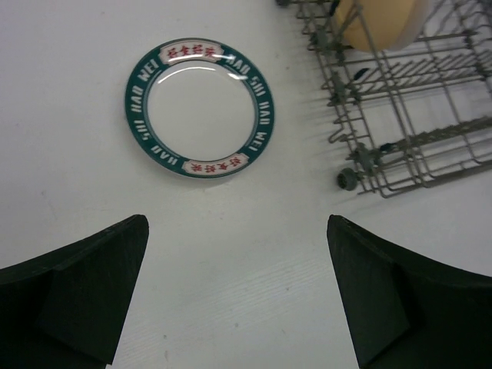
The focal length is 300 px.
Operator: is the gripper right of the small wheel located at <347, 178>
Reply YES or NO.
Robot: NO
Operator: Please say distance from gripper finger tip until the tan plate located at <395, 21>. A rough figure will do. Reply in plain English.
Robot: The tan plate located at <395, 21> lies roughly 367 mm from the fingertips.
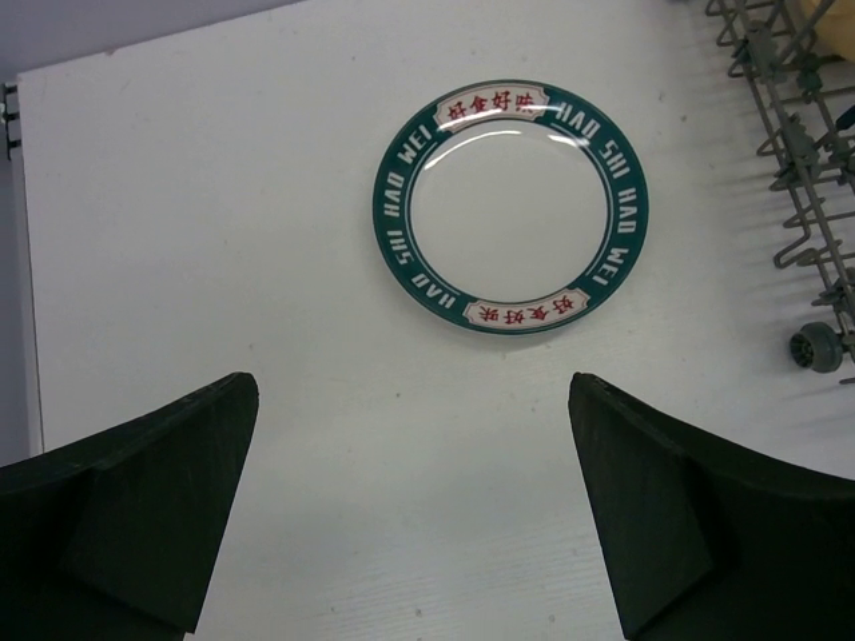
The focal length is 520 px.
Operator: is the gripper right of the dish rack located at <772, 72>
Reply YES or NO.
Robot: NO
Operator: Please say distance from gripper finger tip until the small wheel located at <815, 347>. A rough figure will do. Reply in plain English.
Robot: The small wheel located at <815, 347> lies roughly 332 mm from the fingertips.
